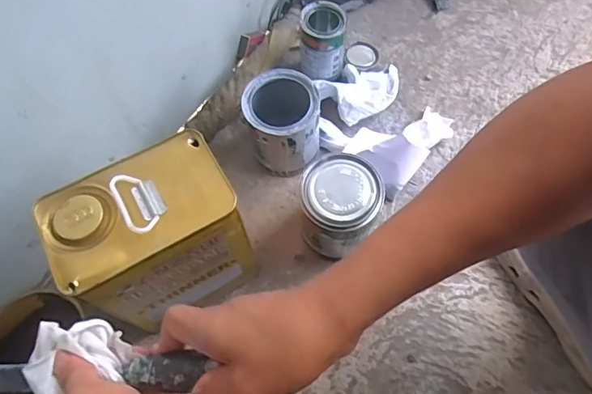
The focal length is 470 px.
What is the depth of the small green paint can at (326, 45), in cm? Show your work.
Edges: (323, 0), (323, 79)
Physical size: about 12.8 cm
Apparent size = 79 - 0 = 79 px
Depth = focal length * physical size / apparent size = 470 * 12.8 / 79 = 76.2 cm
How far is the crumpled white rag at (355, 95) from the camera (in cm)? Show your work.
Edges: (320, 100), (392, 64)
Physical size: about 13.4 cm
Apparent size = sqrt((392 - 320)^2 + (100 - 64)^2) = 80 px
Depth = focal length * physical size / apparent size = 470 * 13.4 / 80 = 78.7 cm
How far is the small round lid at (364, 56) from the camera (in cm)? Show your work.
Edges: (345, 56), (379, 56)
Physical size: about 5.9 cm
Apparent size = 379 - 345 = 34 px
Depth = focal length * physical size / apparent size = 470 * 5.9 / 34 = 81.6 cm
